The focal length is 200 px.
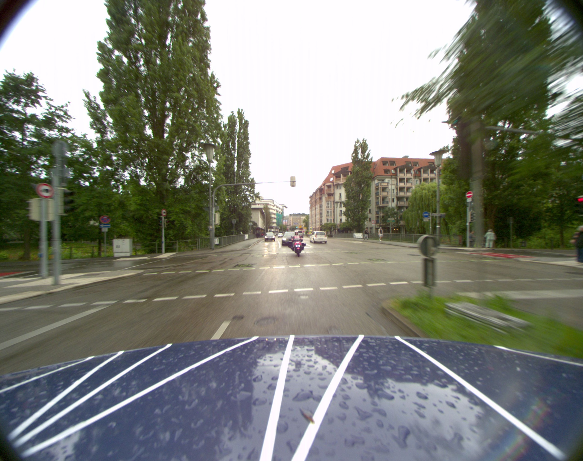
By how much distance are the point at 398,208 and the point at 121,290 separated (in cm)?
5813

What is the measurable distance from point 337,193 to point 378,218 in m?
15.5

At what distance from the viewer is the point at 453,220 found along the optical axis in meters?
22.6

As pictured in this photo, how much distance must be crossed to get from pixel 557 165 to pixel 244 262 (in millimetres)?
11317

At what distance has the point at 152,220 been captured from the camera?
16633 mm

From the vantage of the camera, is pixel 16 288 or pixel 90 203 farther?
pixel 90 203

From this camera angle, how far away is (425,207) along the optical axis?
48539mm

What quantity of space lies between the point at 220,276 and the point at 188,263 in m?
4.93

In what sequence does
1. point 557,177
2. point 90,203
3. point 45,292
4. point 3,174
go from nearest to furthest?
point 557,177 → point 45,292 → point 90,203 → point 3,174

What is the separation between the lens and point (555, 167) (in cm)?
206

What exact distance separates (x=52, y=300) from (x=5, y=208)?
69.7 ft

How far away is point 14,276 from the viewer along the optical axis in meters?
10.3

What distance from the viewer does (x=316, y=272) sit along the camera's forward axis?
863 centimetres

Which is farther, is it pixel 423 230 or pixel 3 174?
pixel 423 230

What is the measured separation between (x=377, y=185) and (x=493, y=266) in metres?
55.6

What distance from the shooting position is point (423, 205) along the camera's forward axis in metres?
49.0

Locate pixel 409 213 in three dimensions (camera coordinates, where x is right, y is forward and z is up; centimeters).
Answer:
(3017, 5281, 497)

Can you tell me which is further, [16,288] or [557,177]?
[16,288]

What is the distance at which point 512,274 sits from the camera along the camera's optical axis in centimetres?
801

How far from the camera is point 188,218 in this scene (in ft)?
58.2

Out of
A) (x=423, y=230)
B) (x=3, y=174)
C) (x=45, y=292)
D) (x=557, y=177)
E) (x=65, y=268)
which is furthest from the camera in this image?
(x=423, y=230)

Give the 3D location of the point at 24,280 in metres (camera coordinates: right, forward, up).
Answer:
(-12.12, 9.26, -2.13)

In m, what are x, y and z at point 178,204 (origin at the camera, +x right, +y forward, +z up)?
(-9.73, 17.47, 2.37)
